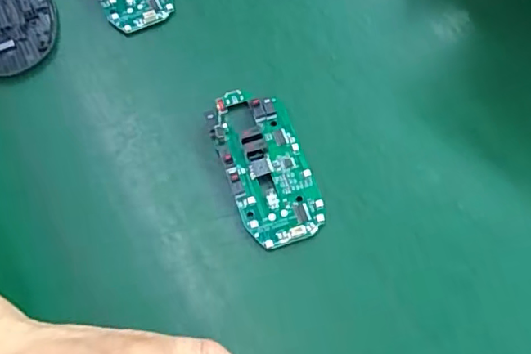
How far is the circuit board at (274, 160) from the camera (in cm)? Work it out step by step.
Opposite edges: (236, 89), (294, 243)
Real span ≈ 9.2 cm
Span in the image = √((294 − 236)² + (243 − 89)²) = 165 px
Focal length ≈ 550 px
Depth = focal length × real span ÷ span in the image = 550 × 9.2 ÷ 165 = 30.7 cm
